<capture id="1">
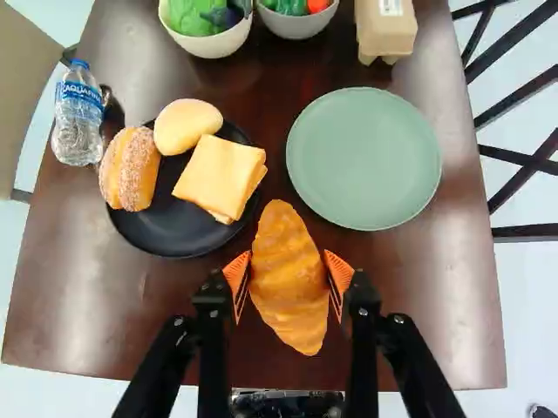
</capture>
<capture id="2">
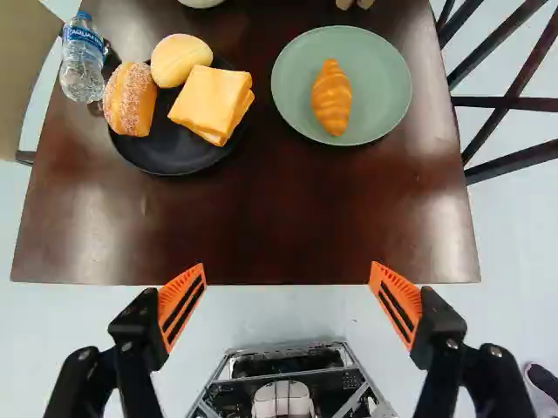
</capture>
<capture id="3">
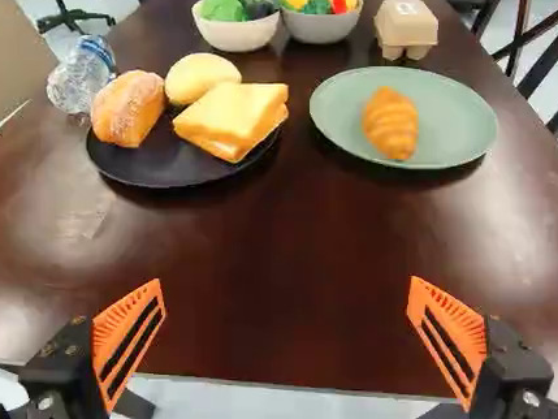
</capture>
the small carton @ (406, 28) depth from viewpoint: 53.5 centimeters
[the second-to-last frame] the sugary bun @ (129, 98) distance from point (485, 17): 218.1 centimeters
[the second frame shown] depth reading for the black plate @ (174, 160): 36.6 centimeters
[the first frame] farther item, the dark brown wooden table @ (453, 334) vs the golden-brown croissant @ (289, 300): the dark brown wooden table
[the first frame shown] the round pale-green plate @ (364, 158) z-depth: 35.3 centimeters
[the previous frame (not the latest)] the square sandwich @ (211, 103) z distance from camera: 33.8 centimeters
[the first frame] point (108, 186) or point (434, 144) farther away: point (434, 144)
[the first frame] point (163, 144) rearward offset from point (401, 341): 21.2 centimeters
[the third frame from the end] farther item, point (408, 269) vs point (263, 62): point (263, 62)
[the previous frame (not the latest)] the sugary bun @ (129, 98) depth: 33.0 centimeters
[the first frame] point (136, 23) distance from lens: 41.8 centimeters
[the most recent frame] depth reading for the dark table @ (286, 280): 28.0 centimeters
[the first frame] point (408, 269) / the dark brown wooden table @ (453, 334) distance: 11.3 centimeters
